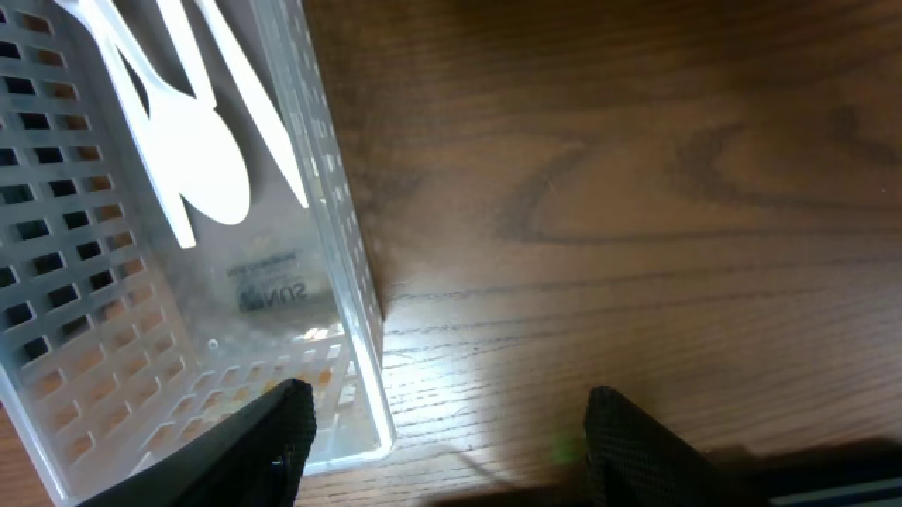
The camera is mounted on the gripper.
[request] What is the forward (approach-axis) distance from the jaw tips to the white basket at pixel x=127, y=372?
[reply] 3.5 in ahead.
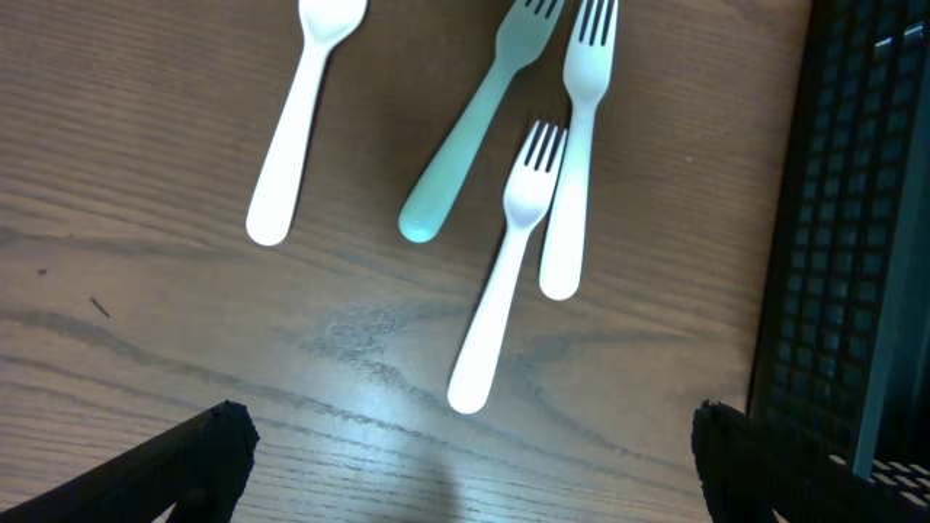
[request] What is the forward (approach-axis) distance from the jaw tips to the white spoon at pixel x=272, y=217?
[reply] 6.4 in ahead.
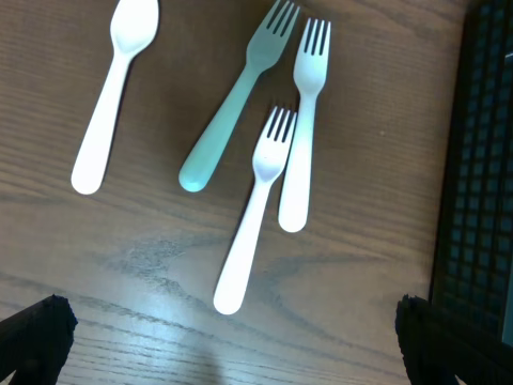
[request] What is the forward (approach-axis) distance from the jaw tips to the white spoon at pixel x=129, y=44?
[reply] 8.2 in ahead.
